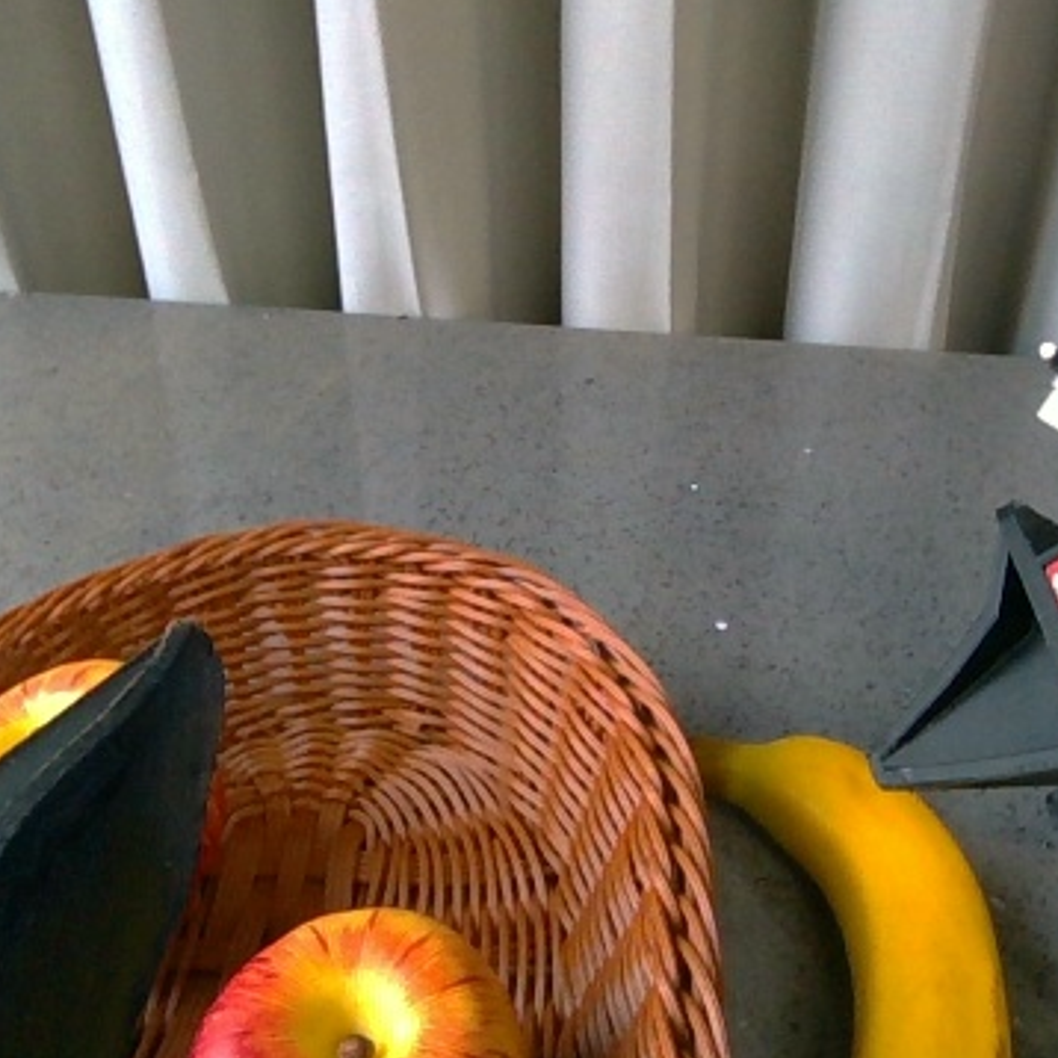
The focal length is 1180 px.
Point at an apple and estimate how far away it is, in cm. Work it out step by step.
Position in the image: (367, 1009)
Opposite edges: (211, 1009), (512, 1009)
Span in the image = 512 - 211 = 301 px
Actual span ≈ 6.3 cm
Depth = focal length * actual span / span in the image = 1180 * 6.3 / 301 = 24.7 cm
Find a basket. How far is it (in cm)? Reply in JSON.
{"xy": [447, 743], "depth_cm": 39.3}
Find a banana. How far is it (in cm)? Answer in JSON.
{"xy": [893, 876], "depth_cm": 32.8}
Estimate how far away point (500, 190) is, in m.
0.66
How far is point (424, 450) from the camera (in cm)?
57.0
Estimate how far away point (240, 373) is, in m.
0.63
